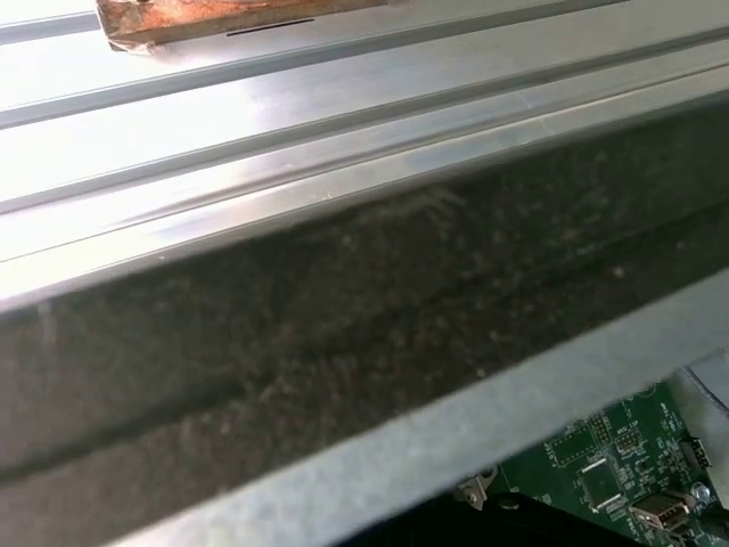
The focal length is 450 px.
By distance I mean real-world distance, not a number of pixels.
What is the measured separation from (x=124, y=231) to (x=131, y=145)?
40 millimetres

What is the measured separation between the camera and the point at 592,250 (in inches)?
1.23

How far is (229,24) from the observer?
212 millimetres

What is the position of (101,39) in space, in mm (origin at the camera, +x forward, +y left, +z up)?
(202, 120, 109)

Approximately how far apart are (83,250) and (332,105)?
0.423 feet

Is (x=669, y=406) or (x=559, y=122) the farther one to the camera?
(x=559, y=122)

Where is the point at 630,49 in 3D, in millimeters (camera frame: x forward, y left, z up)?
(263, -157, 135)

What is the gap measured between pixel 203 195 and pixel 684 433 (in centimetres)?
23.9

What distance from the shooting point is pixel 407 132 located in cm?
22.4

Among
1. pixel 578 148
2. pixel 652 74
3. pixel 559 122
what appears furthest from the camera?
pixel 652 74

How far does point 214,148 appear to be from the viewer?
0.205 meters

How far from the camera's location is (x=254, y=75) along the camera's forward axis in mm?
215

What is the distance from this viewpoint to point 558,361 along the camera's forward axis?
3.0cm

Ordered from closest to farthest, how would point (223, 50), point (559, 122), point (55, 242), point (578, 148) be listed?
point (578, 148)
point (55, 242)
point (223, 50)
point (559, 122)

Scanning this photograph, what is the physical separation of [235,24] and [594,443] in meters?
0.250

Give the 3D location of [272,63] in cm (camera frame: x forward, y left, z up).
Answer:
(21.8, 4.5, 10.5)

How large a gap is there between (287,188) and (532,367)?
0.621ft

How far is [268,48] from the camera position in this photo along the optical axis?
218 mm

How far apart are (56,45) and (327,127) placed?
0.125m

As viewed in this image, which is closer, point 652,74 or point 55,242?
point 55,242

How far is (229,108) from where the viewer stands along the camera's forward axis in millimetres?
209

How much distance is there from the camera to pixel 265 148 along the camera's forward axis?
0.209 meters

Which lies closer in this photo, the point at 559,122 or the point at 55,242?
the point at 55,242
